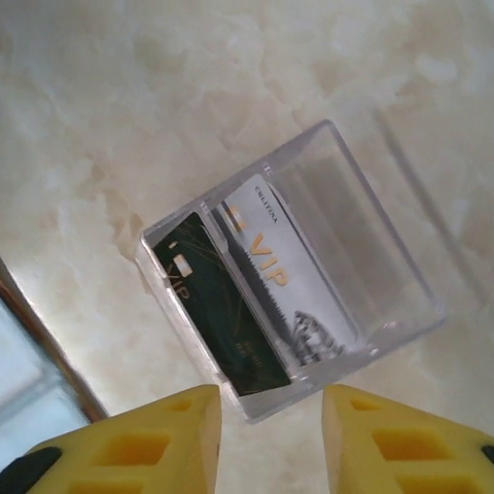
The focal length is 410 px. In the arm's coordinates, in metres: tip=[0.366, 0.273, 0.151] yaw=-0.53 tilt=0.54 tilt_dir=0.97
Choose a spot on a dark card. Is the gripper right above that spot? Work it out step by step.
Dark card: at (227, 315)
Where the gripper would land: (261, 344)
Offset right in the image ≈ -0.017 m
Offset up in the image ≈ 0.012 m
Image right, in the arm's axes = (cos(yaw), sin(yaw)) = (cos(-0.53), sin(-0.53)) = (0.863, -0.506)
Image up, in the arm's axes = (-sin(yaw), cos(yaw)) = (0.506, 0.863)
Move = offset right × image right + offset up × image up = -0.017 × (0.863, -0.506) + 0.012 × (0.506, 0.863) = (-0.009, 0.019) m
Goal = tip + move = (0.366, 0.273) + (-0.009, 0.019) = (0.357, 0.292) m
Length of the move = √((-0.009)² + 0.019²) = 0.021 m
Lined up (within 0.02 m)? 0.021 ≥ 0.02, so no
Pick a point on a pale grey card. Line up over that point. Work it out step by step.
Pale grey card: at (286, 277)
Where the gripper would land: (261, 344)
Offset right in the image ≈ 0.011 m
Offset up in the image ≈ 0.031 m
Image right, in the arm's axes = (cos(yaw), sin(yaw)) = (cos(-0.53), sin(-0.53)) = (0.863, -0.506)
Image up, in the arm's axes = (-sin(yaw), cos(yaw)) = (0.506, 0.863)
Move = offset right × image right + offset up × image up = 0.011 × (0.863, -0.506) + 0.031 × (0.506, 0.863) = (0.025, 0.021) m
Goal = tip + move = (0.366, 0.273) + (0.025, 0.021) = (0.391, 0.294) m
Length of the move = √(0.025² + 0.021²) = 0.033 m
Already lined up (within 0.02 m)? 0.033 ≥ 0.02, so no
